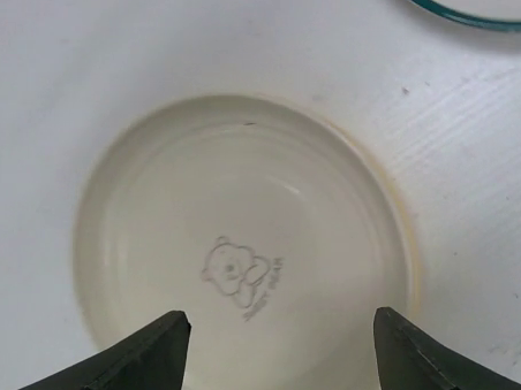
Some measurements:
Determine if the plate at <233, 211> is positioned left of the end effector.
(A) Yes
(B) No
(A) Yes
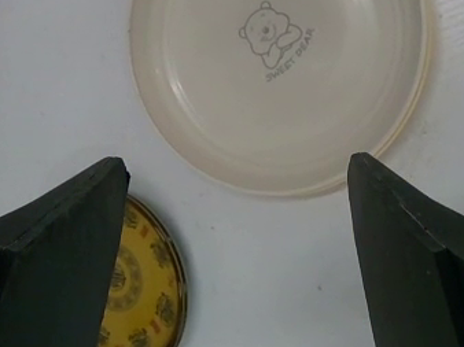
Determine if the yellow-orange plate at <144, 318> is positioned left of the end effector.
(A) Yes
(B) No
(A) Yes
